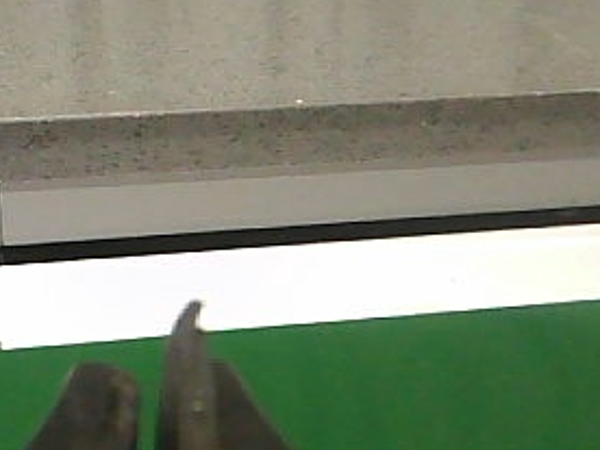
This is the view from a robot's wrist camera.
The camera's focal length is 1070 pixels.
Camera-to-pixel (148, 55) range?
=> About 664 mm.
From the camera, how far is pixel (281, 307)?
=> Close to 597 mm.
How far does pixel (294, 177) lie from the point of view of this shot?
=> Somewhere near 633 mm.
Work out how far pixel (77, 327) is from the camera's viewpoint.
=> Somewhere near 566 mm.
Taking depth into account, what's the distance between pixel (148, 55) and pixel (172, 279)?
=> Looks like 148 mm.
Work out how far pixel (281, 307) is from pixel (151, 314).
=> My estimate is 72 mm.
